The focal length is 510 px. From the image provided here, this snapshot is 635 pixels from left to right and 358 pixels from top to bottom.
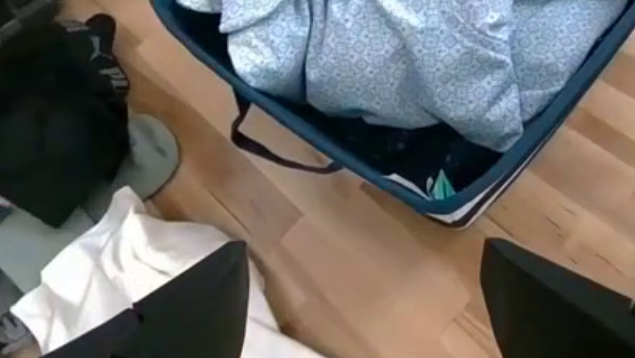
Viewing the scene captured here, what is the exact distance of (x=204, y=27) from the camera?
1.212 feet

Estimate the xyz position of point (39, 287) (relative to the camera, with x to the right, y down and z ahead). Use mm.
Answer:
(-235, 91, 427)

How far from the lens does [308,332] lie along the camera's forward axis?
376mm

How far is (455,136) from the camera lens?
13.27 inches

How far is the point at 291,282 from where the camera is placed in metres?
0.39

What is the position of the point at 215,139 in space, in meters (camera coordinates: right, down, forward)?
(-0.093, -0.037, 0.465)

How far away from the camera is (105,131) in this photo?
454 millimetres

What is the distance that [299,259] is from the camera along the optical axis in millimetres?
399

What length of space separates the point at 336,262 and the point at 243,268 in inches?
11.69

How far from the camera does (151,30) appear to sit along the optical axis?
54.3 cm

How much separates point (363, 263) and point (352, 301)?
0.03 metres

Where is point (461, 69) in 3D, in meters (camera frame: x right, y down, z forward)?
(0.084, -0.064, 0.291)

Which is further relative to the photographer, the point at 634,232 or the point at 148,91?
the point at 148,91

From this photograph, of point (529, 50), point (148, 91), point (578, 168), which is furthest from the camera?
point (148, 91)

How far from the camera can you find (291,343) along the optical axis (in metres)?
0.35

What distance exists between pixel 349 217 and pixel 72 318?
239mm

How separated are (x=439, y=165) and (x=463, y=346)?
123 mm

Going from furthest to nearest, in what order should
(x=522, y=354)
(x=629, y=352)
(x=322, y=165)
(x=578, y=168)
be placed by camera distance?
(x=322, y=165) → (x=578, y=168) → (x=522, y=354) → (x=629, y=352)

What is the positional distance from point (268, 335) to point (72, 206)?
229 millimetres

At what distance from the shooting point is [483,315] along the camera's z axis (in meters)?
0.34

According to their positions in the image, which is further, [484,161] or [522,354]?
[484,161]

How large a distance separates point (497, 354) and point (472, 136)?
0.476 feet

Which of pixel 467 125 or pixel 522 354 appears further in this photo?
pixel 467 125
